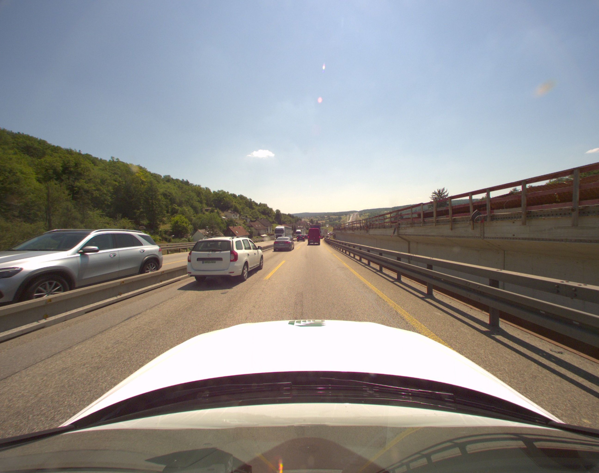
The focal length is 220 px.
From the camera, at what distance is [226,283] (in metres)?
7.33

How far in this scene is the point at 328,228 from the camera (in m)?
65.3

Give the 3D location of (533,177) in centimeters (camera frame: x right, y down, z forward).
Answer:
(864, -215, 842)

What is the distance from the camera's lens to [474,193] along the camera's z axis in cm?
1140

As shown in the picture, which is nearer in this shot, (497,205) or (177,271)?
(177,271)

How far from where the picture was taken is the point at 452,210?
1315 centimetres

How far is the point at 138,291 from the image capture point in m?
6.03

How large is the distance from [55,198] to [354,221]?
61.9 meters

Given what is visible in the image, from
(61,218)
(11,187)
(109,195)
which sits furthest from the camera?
(109,195)

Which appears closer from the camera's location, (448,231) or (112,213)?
(448,231)

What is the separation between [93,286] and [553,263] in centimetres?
1521

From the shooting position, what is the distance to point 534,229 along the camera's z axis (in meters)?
8.65

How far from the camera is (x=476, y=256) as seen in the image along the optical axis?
13.1 m

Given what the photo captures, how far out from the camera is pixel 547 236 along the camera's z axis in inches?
323

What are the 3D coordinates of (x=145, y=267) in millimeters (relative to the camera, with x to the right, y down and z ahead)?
(-5282, 1047, 7466)

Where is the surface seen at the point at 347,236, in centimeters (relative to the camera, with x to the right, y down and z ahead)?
(1121, 28, 5721)

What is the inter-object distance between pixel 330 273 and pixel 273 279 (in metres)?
2.53

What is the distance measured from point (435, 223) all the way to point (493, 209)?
3.23 metres

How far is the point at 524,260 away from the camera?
10.2m

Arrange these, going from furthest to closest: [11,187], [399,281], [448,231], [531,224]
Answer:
[11,187], [448,231], [531,224], [399,281]

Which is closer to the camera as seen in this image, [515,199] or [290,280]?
[290,280]

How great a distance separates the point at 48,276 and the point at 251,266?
504 cm

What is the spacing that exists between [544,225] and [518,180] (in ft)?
6.39
